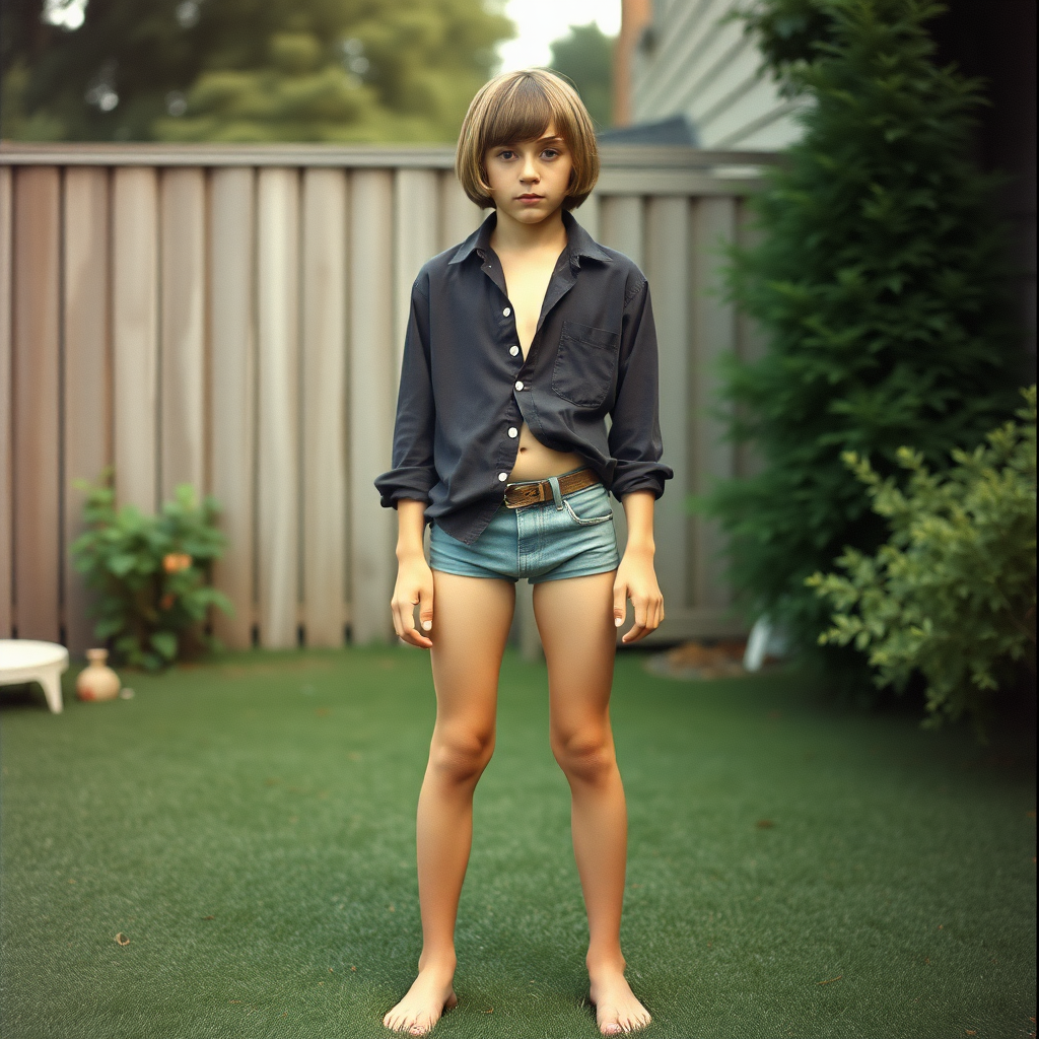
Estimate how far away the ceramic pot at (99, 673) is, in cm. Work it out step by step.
Edges: (98, 648), (98, 701)
Real span: about 20.2 cm
Span in pixels = 701 - 648 = 53 px
Focal length: about 1120 px
Depth = focal length * real span / span in pixels = 1120 * 20.2 / 53 = 426.9 cm
